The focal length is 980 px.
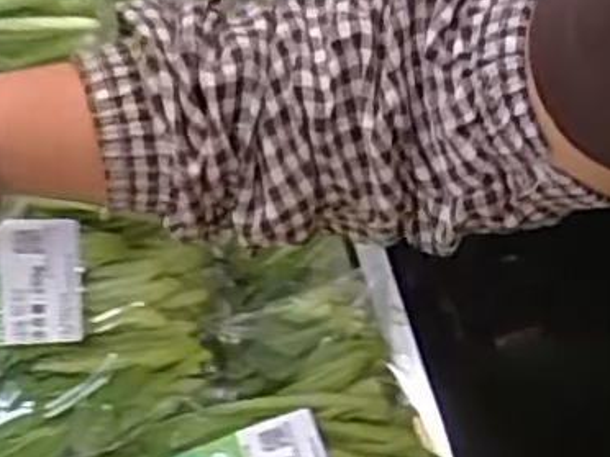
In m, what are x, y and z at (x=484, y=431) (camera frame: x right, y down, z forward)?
(0.243, 0.275, 1.300)

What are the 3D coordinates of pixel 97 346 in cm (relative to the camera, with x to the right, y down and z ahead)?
(-9.9, 5.7, 47.9)

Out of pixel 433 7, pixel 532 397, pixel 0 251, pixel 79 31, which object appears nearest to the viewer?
pixel 433 7

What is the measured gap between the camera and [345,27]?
1.247ft

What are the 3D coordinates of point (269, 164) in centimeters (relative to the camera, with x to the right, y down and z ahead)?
(-1.3, -2.5, 38.9)

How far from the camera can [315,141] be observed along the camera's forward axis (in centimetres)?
38.8

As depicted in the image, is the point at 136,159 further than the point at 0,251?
No

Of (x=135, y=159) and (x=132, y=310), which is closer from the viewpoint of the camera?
(x=135, y=159)

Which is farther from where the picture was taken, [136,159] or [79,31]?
[79,31]

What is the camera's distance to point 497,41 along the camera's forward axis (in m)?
0.35

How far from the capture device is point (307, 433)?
0.49 metres

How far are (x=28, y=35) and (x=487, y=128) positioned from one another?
27.6 cm

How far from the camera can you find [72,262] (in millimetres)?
471

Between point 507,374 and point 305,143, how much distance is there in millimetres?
798

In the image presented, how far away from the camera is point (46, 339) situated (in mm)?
472

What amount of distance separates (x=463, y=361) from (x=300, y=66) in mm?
743

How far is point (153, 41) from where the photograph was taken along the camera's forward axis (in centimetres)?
38.4

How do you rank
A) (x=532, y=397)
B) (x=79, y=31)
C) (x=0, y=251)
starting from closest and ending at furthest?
(x=0, y=251), (x=79, y=31), (x=532, y=397)

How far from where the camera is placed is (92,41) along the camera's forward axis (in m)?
0.55

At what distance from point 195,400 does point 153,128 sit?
0.568ft

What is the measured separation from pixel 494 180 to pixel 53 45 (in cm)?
27.3

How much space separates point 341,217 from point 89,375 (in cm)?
14.9

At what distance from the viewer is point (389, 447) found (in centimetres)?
50.6
